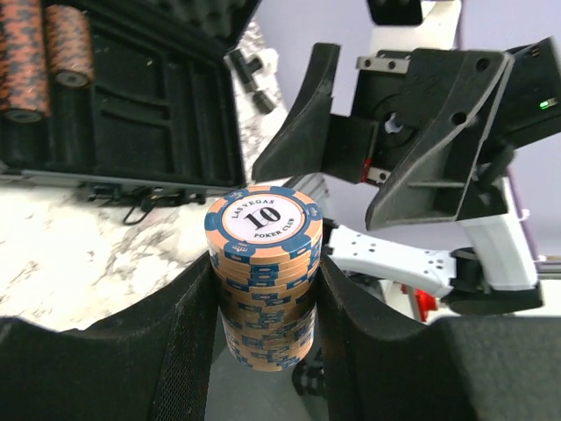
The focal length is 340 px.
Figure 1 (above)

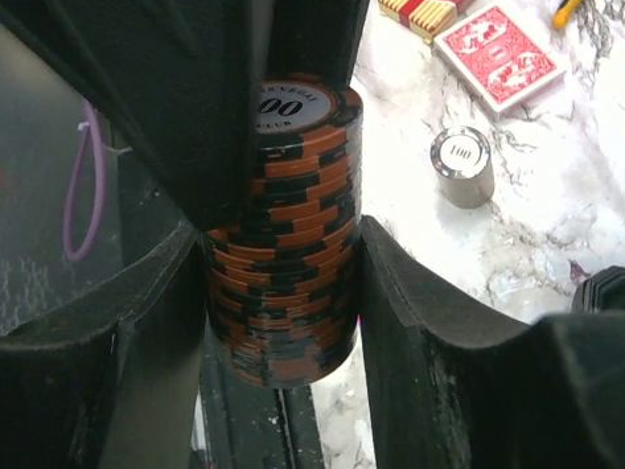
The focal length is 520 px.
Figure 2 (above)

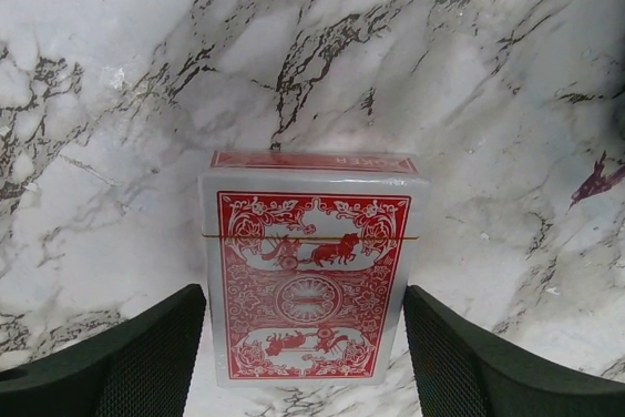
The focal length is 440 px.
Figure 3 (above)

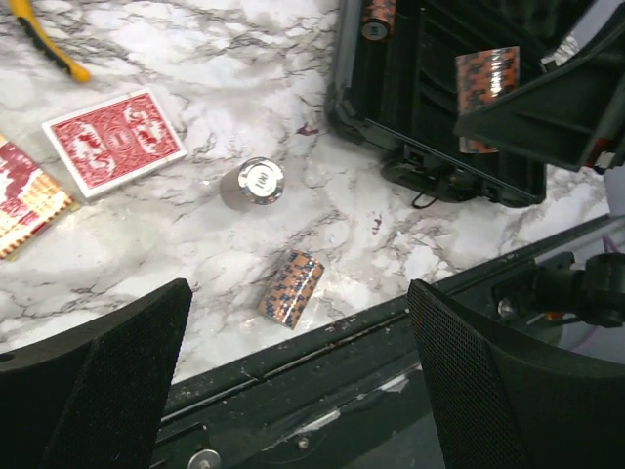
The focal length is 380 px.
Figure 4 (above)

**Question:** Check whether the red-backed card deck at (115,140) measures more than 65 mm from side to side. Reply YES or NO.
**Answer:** YES

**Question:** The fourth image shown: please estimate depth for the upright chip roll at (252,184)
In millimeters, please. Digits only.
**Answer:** 314

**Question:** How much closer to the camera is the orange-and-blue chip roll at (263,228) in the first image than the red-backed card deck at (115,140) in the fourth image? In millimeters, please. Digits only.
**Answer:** 200

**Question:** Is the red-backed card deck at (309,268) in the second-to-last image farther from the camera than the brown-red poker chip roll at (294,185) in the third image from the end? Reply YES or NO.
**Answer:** YES

